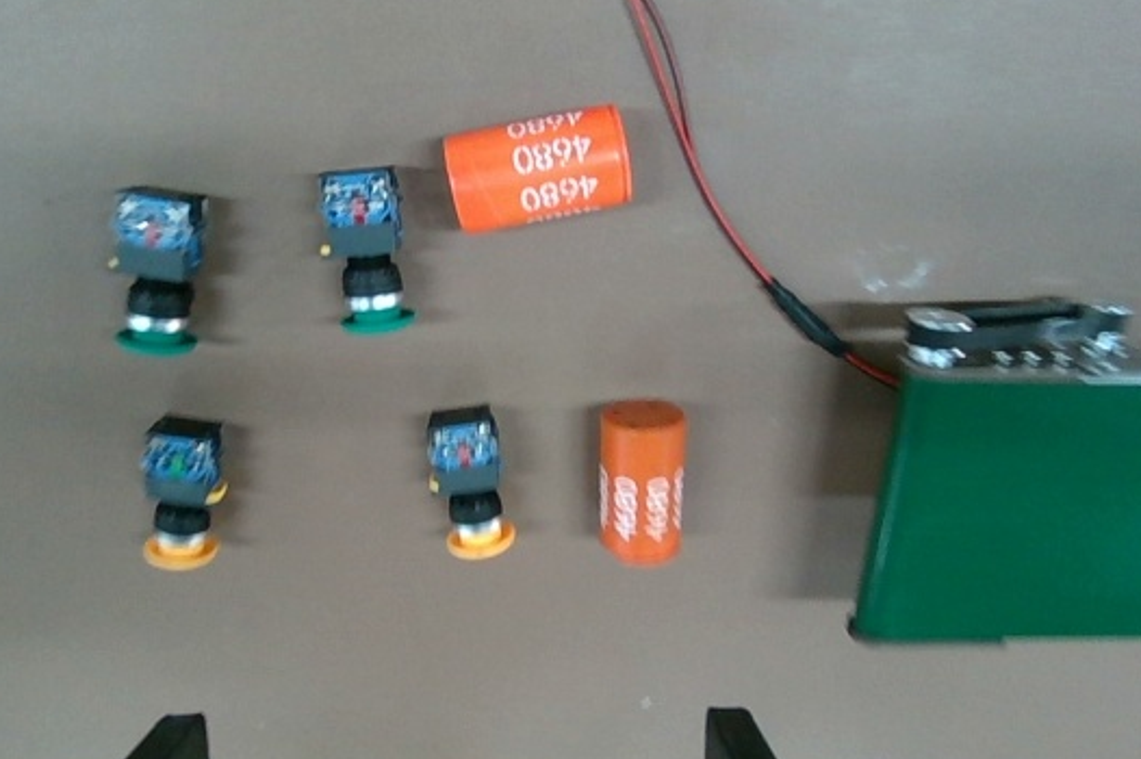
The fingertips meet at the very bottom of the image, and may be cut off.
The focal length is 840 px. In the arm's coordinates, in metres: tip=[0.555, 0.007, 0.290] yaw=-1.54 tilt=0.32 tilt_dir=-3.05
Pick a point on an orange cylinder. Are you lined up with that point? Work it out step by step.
Orange cylinder: at (545, 168)
Where the gripper would land: (483, 299)
Gap right in the picture ≈ 0.030 m
Gap up in the picture ≈ 0.072 m
Picture right, in the arm's axes = (cos(yaw), sin(yaw)) = (cos(-1.54), sin(-1.54)) = (0.031, -1.000)
Picture up, in the arm's axes = (-sin(yaw), cos(yaw)) = (1.000, 0.031)
Move = gap right × picture right + gap up × picture up = 0.030 × (0.031, -1.000) + 0.072 × (1.000, 0.031) = (0.073, -0.028) m
New position = tip + move = (0.555, 0.007) + (0.073, -0.028) = (0.628, -0.021) m
Distance to move = √(0.073² + (-0.028)²) = 0.078 m
Lined up (within 0.02 m)? 0.078 ≥ 0.02, so no
